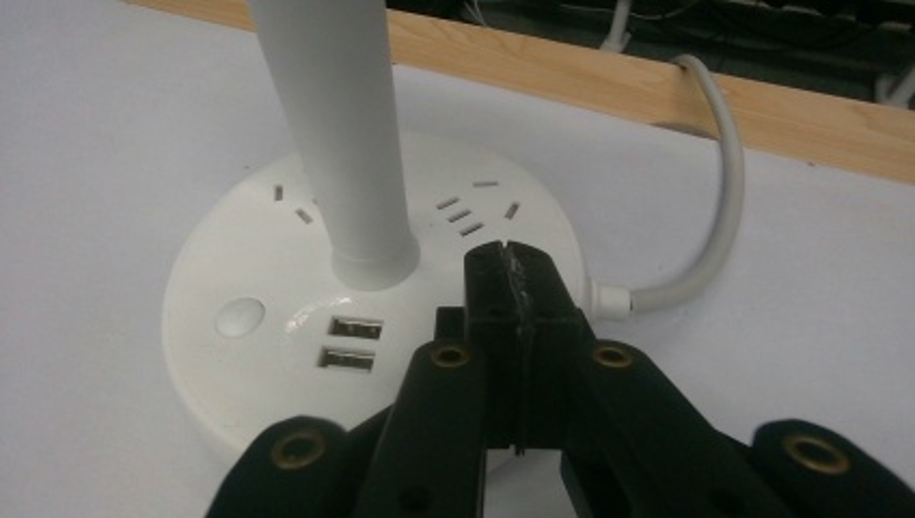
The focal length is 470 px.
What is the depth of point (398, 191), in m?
0.108
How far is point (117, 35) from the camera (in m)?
0.279
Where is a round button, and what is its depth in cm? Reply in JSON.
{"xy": [238, 318], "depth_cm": 12.0}
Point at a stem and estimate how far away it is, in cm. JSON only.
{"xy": [333, 130], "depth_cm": 8.8}
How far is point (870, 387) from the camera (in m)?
0.137
